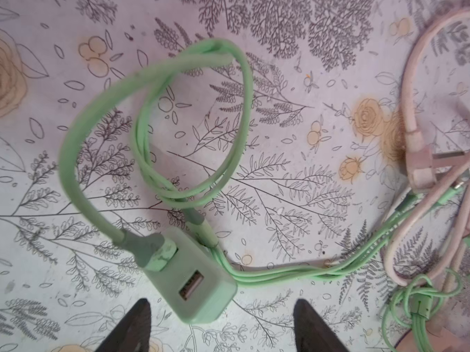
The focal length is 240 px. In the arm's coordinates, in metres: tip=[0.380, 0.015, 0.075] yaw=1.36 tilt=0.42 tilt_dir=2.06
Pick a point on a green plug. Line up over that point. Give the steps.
Green plug: pixel (199, 284)
Where the gripper would land: (208, 280)
Gap right in the image ~ -0.005 m
Gap up in the image ~ -0.002 m
Image right, in the arm's axes = (cos(yaw), sin(yaw)) = (cos(1.36), sin(1.36)) = (0.209, 0.978)
Image up, in the arm's axes = (-sin(yaw), cos(yaw)) = (-0.978, 0.209)
Move = gap right * image right + gap up * image up = -0.005 * (0.209, 0.978) + (-0.002) * (-0.978, 0.209) = (0.001, -0.005) m
Target = tip + move = (0.380, 0.015) + (0.001, -0.005) = (0.381, 0.010) m
Length of the move = sqrt(0.001**2 + (-0.005)**2) = 0.005 m
Lined up before the move (within 0.02 m)? 0.005 < 0.02, so yes
